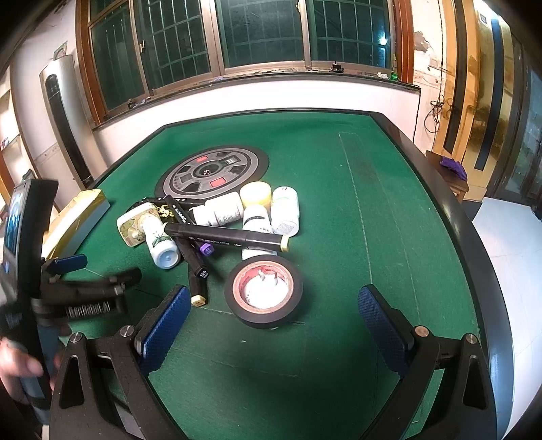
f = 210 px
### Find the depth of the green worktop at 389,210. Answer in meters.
0.253 m from the camera.

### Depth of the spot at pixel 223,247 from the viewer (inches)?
Looks like 9.3 in.

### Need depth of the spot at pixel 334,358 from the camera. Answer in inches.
Approximately 5.6 in.

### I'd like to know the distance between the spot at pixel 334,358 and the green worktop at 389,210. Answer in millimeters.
Around 205 mm.

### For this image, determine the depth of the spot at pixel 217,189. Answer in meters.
Depth: 0.323 m.

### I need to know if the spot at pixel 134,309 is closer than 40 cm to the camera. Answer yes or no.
yes

